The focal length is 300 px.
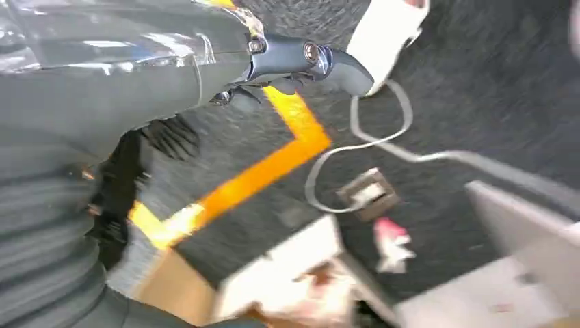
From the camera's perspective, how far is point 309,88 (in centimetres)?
59.4
